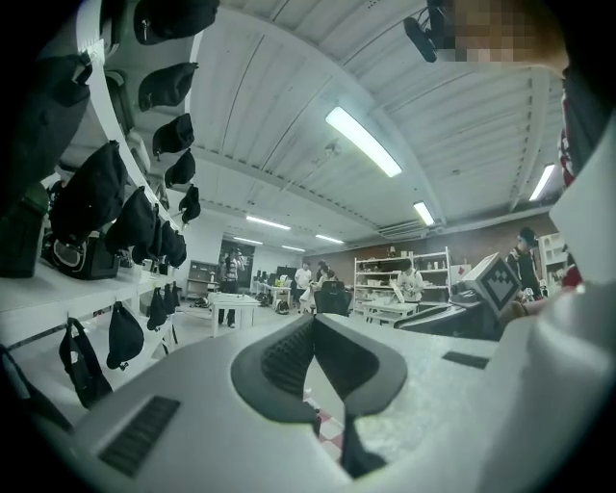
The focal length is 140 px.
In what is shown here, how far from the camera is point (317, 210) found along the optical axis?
3691 millimetres

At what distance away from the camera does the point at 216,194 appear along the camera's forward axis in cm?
311.1

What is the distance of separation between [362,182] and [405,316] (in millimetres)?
2324

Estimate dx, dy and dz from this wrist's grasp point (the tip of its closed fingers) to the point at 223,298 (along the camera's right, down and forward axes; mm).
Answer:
(-1193, 715, 1653)

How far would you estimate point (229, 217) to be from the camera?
3.998 metres

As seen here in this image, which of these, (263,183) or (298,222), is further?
(298,222)

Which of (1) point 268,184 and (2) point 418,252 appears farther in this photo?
(2) point 418,252

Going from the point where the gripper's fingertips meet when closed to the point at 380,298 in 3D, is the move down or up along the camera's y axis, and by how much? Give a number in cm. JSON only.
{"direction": "down", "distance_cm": 102.5}

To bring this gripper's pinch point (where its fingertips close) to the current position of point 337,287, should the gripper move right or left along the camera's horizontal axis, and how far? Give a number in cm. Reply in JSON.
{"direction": "right", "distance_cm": 36.4}

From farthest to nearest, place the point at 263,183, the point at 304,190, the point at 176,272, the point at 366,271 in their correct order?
the point at 366,271
the point at 176,272
the point at 304,190
the point at 263,183

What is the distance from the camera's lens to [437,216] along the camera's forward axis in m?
3.108

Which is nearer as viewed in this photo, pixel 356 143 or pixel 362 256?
pixel 356 143

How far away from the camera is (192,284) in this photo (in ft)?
11.784

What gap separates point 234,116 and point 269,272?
464.2 cm

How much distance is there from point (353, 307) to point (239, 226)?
4813mm

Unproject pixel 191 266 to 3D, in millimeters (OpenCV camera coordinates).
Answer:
(-3586, 693, 3654)

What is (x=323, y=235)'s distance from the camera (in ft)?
16.409

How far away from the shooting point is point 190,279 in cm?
354.5

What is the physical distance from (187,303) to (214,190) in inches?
124.99

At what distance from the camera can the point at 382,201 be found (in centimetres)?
300.8

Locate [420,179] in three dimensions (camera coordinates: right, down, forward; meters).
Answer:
(1.695, -0.982, 1.813)

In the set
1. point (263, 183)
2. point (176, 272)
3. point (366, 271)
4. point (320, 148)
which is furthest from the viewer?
point (366, 271)

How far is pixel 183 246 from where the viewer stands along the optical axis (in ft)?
3.144

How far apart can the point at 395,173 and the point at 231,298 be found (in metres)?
2.831

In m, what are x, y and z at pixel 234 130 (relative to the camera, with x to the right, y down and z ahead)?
(-1.005, -1.510, 1.522)

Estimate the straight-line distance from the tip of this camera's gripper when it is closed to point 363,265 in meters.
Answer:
5.233

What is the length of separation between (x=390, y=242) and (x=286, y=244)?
3.567 m
